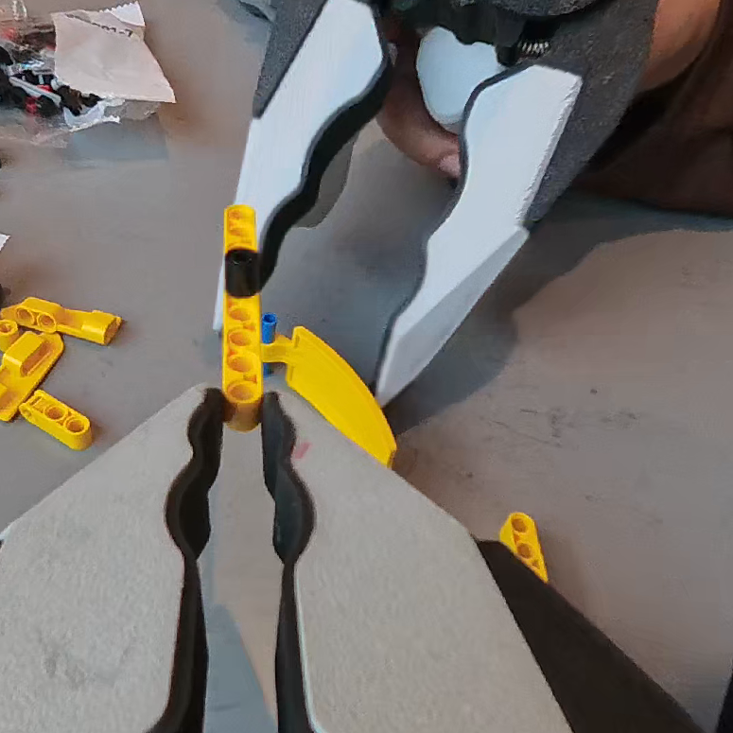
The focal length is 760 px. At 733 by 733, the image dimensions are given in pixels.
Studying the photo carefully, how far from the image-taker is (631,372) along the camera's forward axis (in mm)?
281

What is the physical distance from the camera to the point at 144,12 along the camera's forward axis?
0.397m

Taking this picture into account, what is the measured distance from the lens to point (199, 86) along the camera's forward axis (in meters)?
0.359

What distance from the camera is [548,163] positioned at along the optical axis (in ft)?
0.726

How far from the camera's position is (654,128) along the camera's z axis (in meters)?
0.325

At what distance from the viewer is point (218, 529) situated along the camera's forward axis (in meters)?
0.207

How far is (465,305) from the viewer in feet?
0.741

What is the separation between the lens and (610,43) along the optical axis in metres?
0.223

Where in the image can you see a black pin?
[241,270]

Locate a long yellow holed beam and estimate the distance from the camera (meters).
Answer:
[241, 348], 0.151 meters
